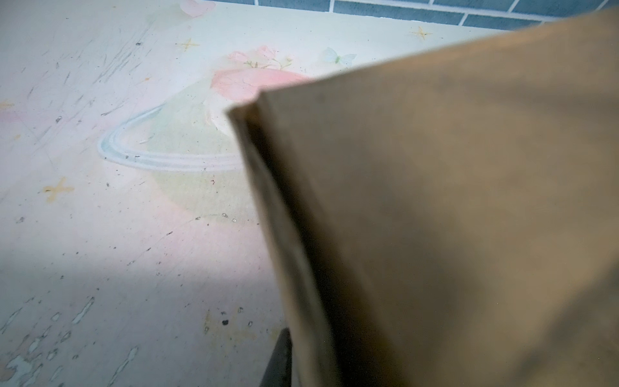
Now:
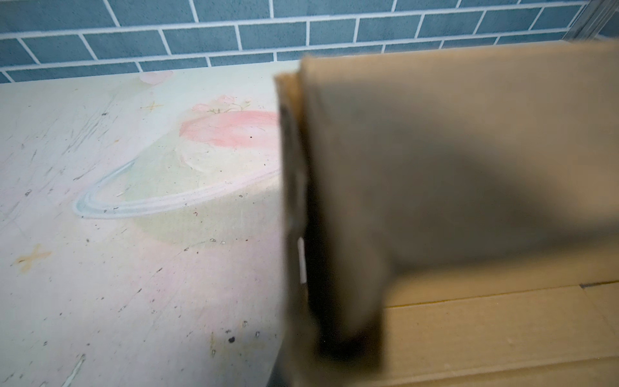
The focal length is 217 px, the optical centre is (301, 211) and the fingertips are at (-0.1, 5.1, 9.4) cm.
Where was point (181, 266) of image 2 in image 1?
[190, 235]
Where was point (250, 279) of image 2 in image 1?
[253, 266]
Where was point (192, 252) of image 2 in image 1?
[203, 222]
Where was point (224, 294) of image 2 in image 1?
[226, 275]
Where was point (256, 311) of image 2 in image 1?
[253, 301]
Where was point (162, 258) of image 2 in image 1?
[173, 222]
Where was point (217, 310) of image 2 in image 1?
[217, 288]
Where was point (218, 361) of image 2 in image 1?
[209, 338]
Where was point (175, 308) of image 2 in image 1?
[178, 276]
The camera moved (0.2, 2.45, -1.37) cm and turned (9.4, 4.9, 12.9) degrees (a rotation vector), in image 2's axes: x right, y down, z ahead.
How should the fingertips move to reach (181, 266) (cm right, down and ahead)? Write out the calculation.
Match in image 1: (190, 235)
Lens distortion: small
Corrected for the turn = (190, 235) rotated by (-9.4, -4.9, -12.9) degrees = (173, 303)
Shift in y = 303 - 266 = 37 px
Pixels from centre = 303 - 211 = 92 px
Depth = (focal length · move down - pixels from centre · move ahead) / shift = (217 · 2.45 - 92 · (-1.37)) / 37 = (531.65 - (-126.04)) / 37 = 657.69 / 37 = 17.8 cm
Right of the camera ≈ -9.8 cm
Down from the camera ≈ 4.2 cm
Offset = (right, down, depth) - fingertips = (-9.8, 4.2, 17.8) - (-0.1, 5.1, 9.4) = (-9.7, -0.9, 8.4) cm
Between the fingers? no
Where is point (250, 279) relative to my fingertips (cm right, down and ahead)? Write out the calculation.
Match in image 1: (253, 266)
Lens distortion: small
Corrected for the turn = (253, 266) rotated by (-9.4, -4.9, -12.9) degrees = (249, 320)
Shift in y = 320 - 279 = 41 px
Pixels from centre = 320 - 211 = 109 px
Depth = (focal length · move down - pixels from centre · move ahead) / shift = (217 · 2.45 - 109 · (-1.37)) / 41 = (531.65 - (-149.33)) / 41 = 680.98 / 41 = 16.6 cm
Right of the camera ≈ -3.9 cm
Down from the camera ≈ 4.8 cm
Offset = (right, down, depth) - fingertips = (-3.9, 4.8, 16.6) - (-0.1, 5.1, 9.4) = (-3.8, -0.3, 7.2) cm
Between the fingers? no
